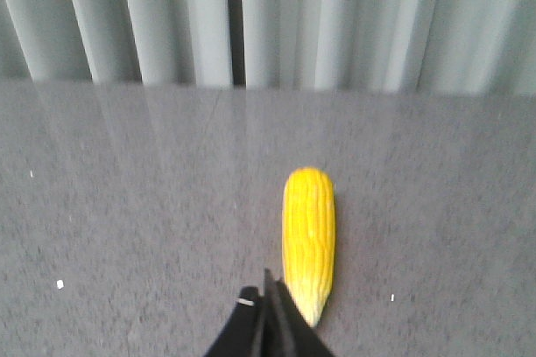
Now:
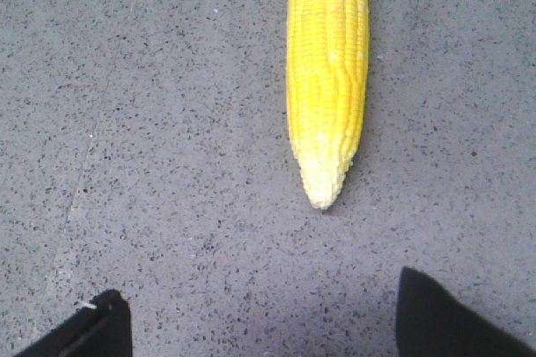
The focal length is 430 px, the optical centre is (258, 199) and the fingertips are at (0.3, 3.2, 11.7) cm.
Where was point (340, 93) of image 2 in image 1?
[316, 256]
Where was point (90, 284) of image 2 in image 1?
out of view
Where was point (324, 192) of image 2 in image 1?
[308, 317]
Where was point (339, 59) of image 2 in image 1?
[315, 236]
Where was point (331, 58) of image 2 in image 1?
[310, 235]
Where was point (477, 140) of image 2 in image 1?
[414, 289]
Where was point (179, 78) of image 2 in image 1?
[209, 247]
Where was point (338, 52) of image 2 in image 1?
[314, 232]
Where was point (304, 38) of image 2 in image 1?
[293, 223]
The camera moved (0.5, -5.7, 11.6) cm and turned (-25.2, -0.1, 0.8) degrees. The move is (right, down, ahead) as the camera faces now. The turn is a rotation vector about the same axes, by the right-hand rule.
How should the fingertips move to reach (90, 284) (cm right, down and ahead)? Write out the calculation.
Match in image 1: out of view, so can't triangulate
Depth ≈ 23.3 cm
Right of the camera = (x - centre x) * depth / focal length = (90 - 258) * 23.3 / 430 = -9.1 cm
Down from the camera = (y - centre y) * depth / focal length = (284 - 199) * 23.3 / 430 = 4.6 cm
From the fingertips = (right, down, depth) - fingertips = (-9.1, 4.6, 23.3) - (0.3, 3.2, 11.7) = (-9.4, 1.4, 11.6) cm
Would the fingertips close on that exact spot? no
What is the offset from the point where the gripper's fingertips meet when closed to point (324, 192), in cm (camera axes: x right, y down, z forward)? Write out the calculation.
Match in image 1: (308, 317)
Lens distortion: small
With the camera's turn undone = (308, 317) rotated by (25.2, 0.1, -0.8) degrees = (308, 124)
Disparity in y = 124 - 192 = -68 px
Pixels from centre = 124 - 199 = -75 px
Depth = (focal length * move down - pixels from centre * move ahead) / disparity = (430 * (-5.7) - (-75) * 11.6) / (-68) = (-2451 - (-870)) / (-68) = -1581 / (-68) = 23.2 cm
Right of the camera = (x - centre x) * depth / focal length = (324 - 258) * 23.2 / 430 = 3.6 cm
Down from the camera = (y - centre y) * depth / focal length = (192 - 199) * 23.2 / 430 = -0.4 cm
From the fingertips = (right, down, depth) - fingertips = (3.6, -0.4, 23.2) - (0.3, 3.2, 11.7) = (3.3, -3.6, 11.5) cm
Would the fingertips close on that exact spot? no
